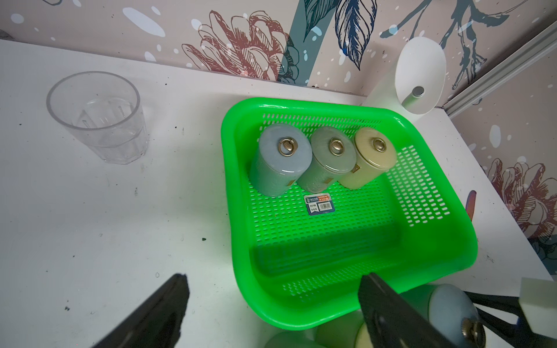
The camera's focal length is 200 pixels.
Is the blue-grey tea canister at (449, 307) still farther away than 1 in along the line the tool tip is pointing? Return a boolean. true
For the fingers to point straight at the blue-grey tea canister at (449, 307), how much horizontal and vertical travel is needed? Shift 8.0 in to the right and 5.8 in down.
Where does the barcode sticker at (320, 204) sit laterally compared with the fingertips? Something like 3.2 in to the right.
How far in the gripper's pointing direction does the barcode sticker at (320, 204) lie beyond the fingertips? That'd be 8.9 in.
